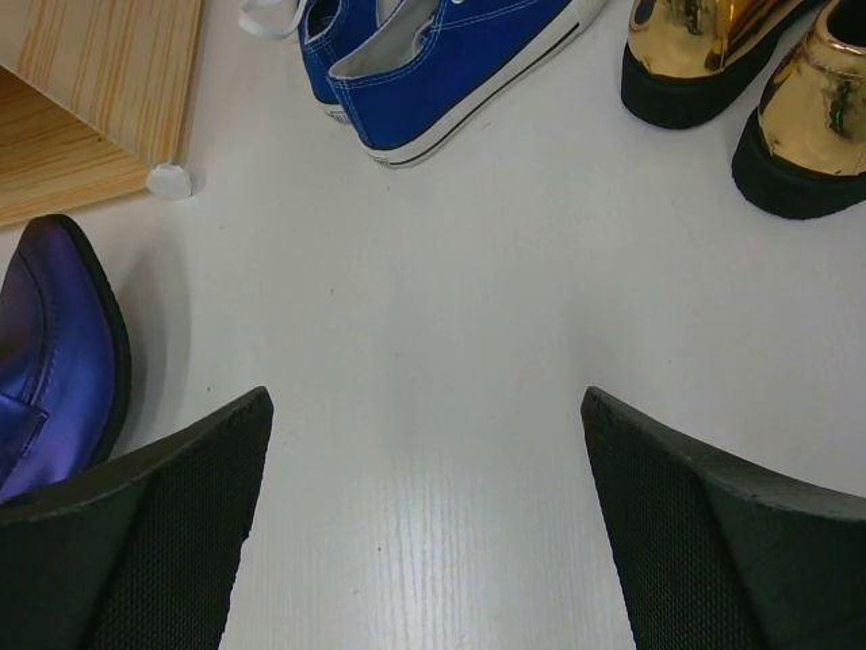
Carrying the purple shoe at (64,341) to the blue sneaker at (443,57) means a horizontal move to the right in the frame.
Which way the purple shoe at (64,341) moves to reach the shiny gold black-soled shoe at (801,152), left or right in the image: right.
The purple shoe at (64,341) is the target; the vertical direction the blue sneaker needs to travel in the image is down.
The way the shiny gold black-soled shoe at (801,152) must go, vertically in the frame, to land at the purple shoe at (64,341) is down.
